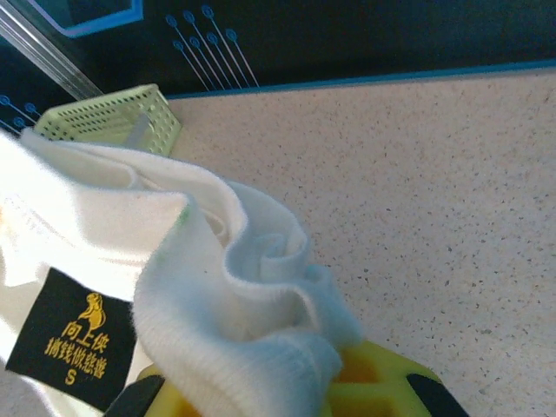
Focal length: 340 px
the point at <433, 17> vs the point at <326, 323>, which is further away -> The point at <433, 17>
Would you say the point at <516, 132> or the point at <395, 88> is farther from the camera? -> The point at <395, 88>
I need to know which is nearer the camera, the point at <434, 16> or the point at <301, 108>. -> The point at <434, 16>
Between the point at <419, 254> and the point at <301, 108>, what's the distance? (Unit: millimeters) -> 269 millimeters
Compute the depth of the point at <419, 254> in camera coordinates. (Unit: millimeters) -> 317 millimeters
